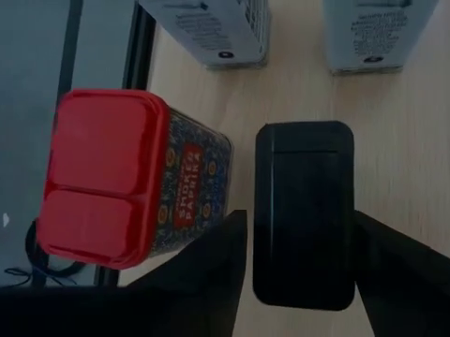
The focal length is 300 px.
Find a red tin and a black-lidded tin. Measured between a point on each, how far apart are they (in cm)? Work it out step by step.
Red tin: at (122, 178), depth ≈ 10.8 cm
Black-lidded tin: at (303, 215), depth ≈ 8.9 cm
Gap across the image ≈ 6.4 cm
Depth gap = 10.8 - 8.9 = 1.9 cm
Total distance = √(gap across the image² + depth gap²) = √(6.4² + 1.9²) = 6.7 cm
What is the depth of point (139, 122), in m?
0.109
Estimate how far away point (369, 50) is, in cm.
14.3
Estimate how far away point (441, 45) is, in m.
0.165
